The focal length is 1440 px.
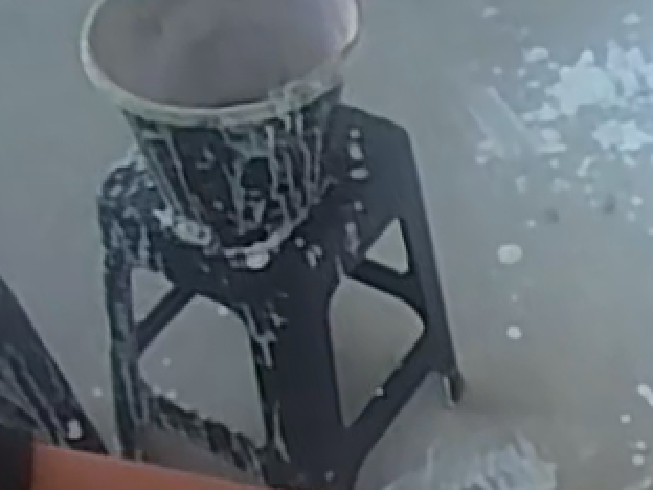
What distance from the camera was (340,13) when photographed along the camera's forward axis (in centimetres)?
149.1

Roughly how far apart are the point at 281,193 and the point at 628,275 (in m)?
0.72

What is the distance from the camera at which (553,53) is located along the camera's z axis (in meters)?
2.38

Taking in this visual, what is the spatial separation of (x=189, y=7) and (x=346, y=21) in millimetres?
206

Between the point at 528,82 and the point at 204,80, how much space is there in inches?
34.87

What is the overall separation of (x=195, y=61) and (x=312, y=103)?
252 millimetres

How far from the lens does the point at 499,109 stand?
7.597 feet

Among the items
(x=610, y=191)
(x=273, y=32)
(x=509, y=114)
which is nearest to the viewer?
(x=273, y=32)

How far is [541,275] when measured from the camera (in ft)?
6.63

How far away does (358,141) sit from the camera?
5.087 ft

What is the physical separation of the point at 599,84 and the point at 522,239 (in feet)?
1.24

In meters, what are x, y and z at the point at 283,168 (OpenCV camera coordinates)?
(-0.043, -0.077, 1.449)

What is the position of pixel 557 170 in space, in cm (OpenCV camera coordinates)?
(35.4, -11.4, 218.8)

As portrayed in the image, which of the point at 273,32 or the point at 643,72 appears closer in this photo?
the point at 273,32

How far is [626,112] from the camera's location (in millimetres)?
2250

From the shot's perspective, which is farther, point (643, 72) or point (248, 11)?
point (643, 72)

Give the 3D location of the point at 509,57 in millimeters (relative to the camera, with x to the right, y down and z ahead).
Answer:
(321, -329, 2508)

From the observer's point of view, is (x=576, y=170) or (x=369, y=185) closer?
(x=369, y=185)

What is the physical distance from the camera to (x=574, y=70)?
233.0 cm

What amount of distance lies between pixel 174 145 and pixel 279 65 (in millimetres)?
180

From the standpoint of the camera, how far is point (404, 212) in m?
1.61

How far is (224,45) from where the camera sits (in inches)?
62.18

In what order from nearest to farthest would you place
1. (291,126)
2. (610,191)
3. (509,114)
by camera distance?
(291,126) → (610,191) → (509,114)
